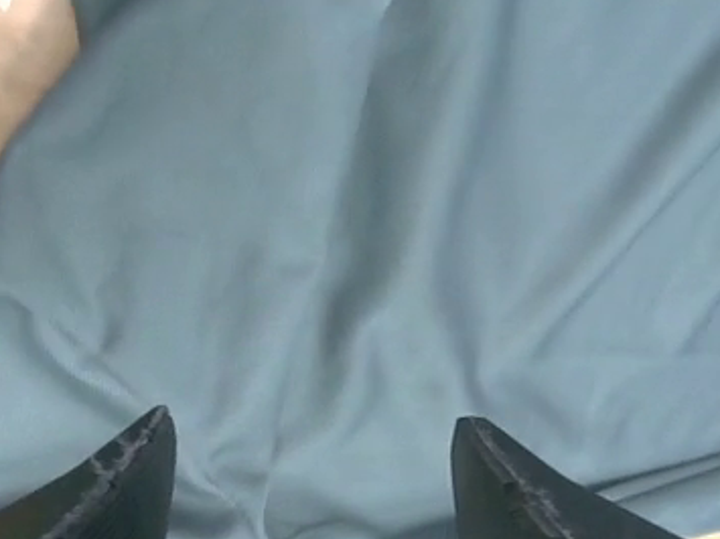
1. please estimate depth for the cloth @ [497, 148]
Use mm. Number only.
266
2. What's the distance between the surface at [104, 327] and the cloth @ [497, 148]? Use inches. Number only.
5.4
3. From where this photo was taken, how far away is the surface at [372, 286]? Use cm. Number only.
26.3
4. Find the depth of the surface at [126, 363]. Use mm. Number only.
235
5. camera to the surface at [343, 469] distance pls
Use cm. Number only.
28.4
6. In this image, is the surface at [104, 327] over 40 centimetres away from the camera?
No
